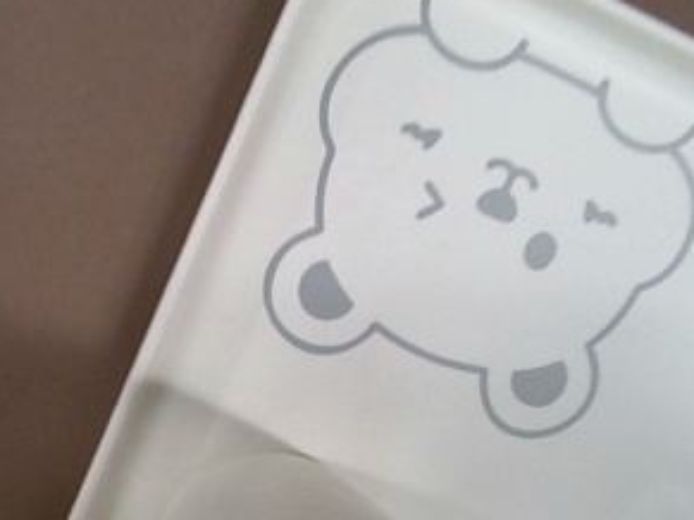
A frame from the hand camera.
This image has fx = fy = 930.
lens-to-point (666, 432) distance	0.26 m.
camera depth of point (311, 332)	0.23 m.
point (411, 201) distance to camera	0.24 m.
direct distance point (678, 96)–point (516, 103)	0.04 m.
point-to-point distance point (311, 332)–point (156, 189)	0.05 m.
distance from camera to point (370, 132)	0.23 m.
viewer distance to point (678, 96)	0.25 m.
